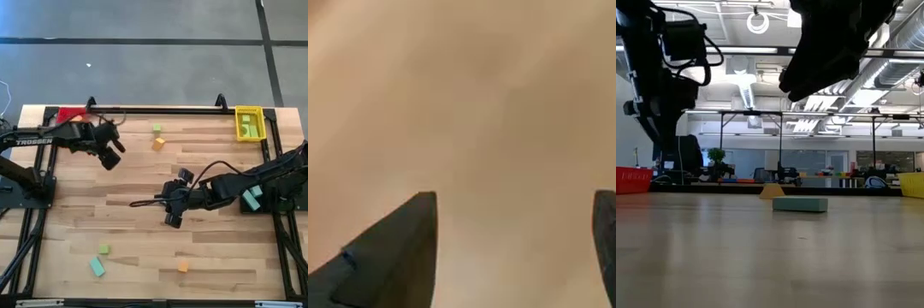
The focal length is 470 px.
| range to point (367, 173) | 20 cm |
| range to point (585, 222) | 19 cm |
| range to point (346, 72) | 20 cm |
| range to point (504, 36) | 19 cm |
